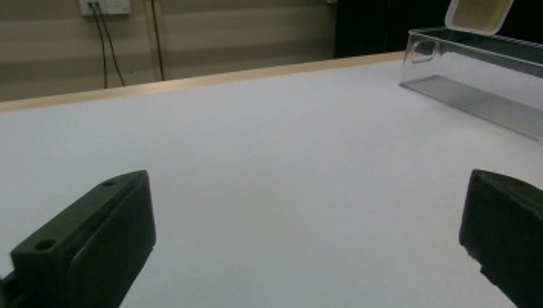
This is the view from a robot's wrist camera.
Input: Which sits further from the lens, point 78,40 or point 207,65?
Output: point 207,65
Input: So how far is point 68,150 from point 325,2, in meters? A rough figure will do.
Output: about 1.7 m
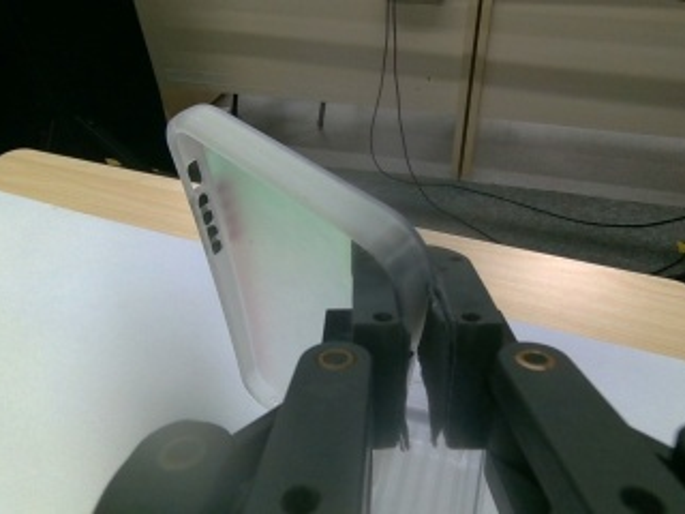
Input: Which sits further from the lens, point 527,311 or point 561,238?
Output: point 561,238
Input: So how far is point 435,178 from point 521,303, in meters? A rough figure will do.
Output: about 1.3 m
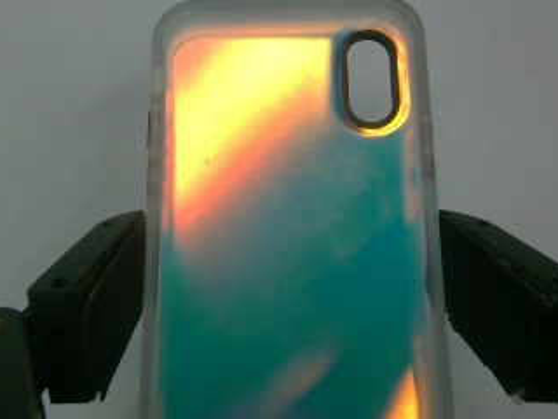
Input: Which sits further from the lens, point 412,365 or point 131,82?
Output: point 131,82
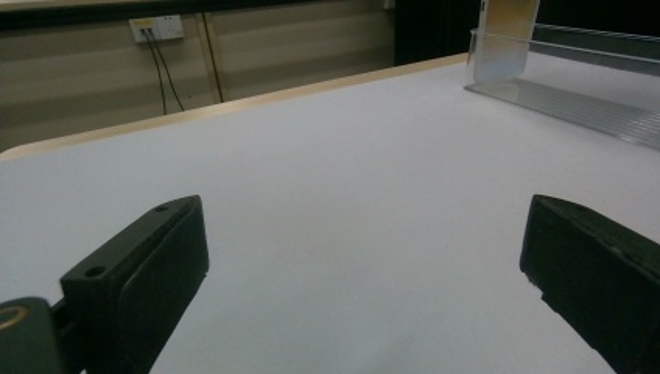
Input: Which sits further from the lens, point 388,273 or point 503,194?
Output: point 503,194
